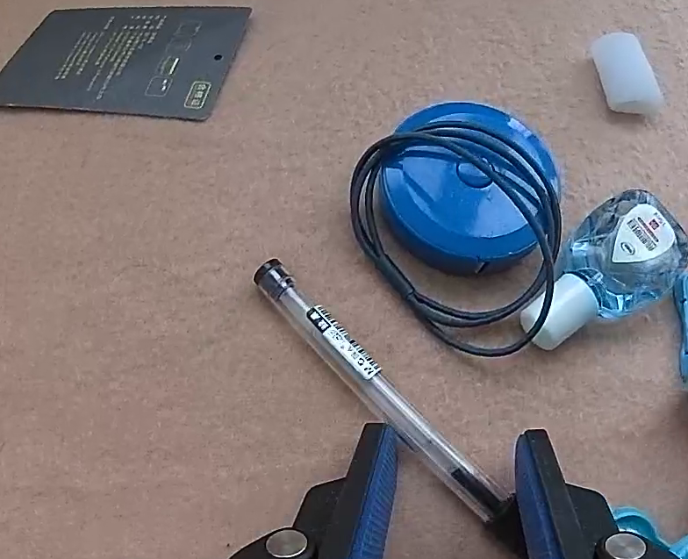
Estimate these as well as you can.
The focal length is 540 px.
camera-nearest of the surface at (x=290, y=75) and the surface at (x=217, y=492)	the surface at (x=217, y=492)
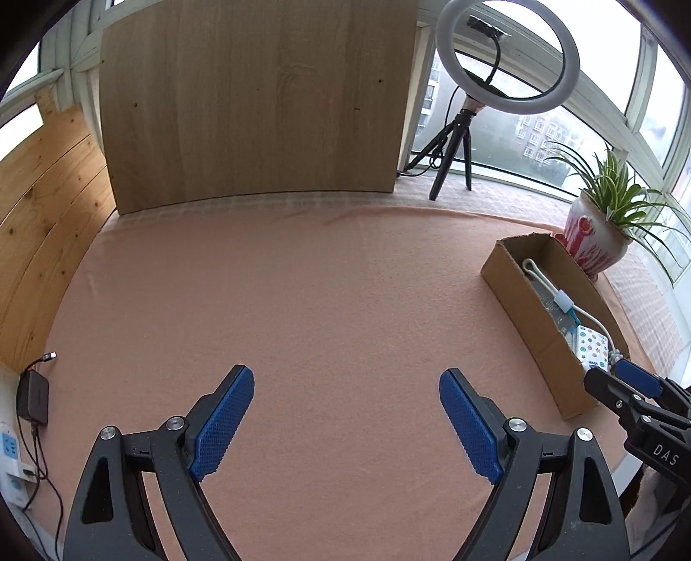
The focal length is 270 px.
camera-nearest of the surface at (x=443, y=205) and the surface at (x=225, y=246)	the surface at (x=225, y=246)
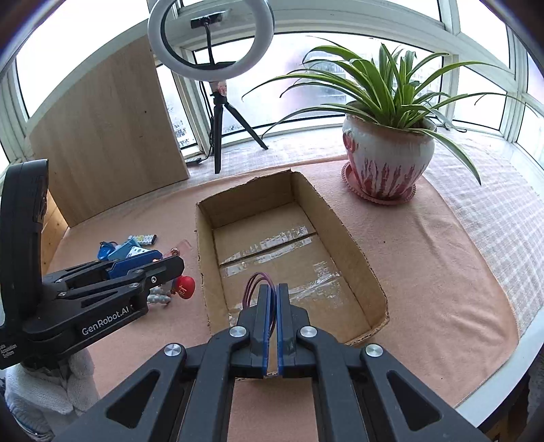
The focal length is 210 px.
camera-nearest of the surface at (x=132, y=314) and the surface at (x=351, y=326)	the surface at (x=132, y=314)
